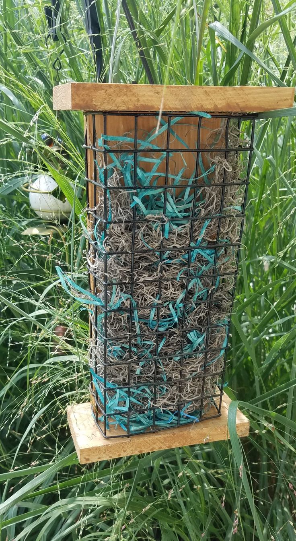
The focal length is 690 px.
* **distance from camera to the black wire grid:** 22.8 inches
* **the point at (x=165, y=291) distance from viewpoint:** 23.4 inches
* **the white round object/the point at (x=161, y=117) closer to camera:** the point at (x=161, y=117)
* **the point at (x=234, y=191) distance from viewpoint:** 24.2 inches
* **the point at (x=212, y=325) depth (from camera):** 24.8 inches
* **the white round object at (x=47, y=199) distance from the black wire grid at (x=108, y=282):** 10.3 inches
